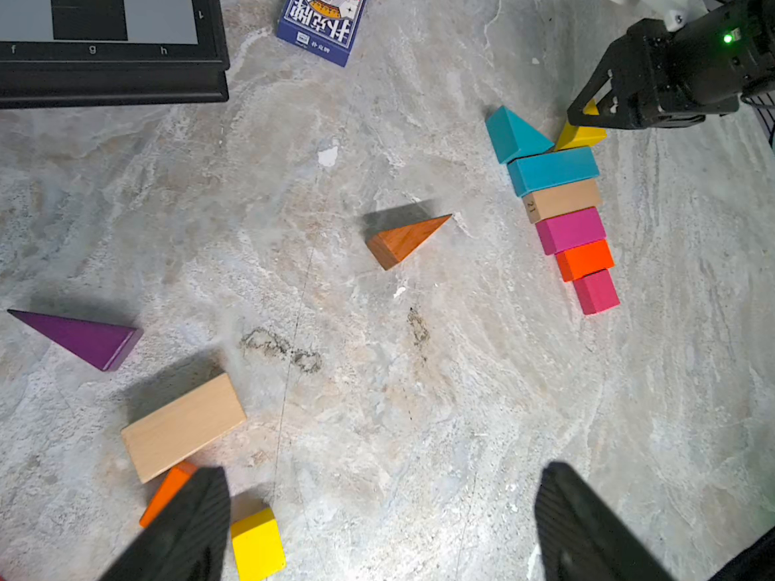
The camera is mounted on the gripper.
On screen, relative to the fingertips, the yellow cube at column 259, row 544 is lower.
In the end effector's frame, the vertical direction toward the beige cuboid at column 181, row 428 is down.
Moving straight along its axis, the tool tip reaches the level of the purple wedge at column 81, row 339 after 12.7 cm.
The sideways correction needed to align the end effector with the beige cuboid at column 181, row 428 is 10.8 cm left.
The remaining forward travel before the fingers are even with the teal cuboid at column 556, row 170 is 31.7 cm.
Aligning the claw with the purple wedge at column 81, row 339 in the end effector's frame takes 15.9 cm left and 6.9 cm down.
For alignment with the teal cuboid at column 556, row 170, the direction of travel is right.
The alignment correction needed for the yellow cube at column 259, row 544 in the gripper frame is 6.6 cm left and 16.6 cm down.
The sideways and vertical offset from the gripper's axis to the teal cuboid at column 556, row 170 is 15.9 cm right and 4.7 cm down.
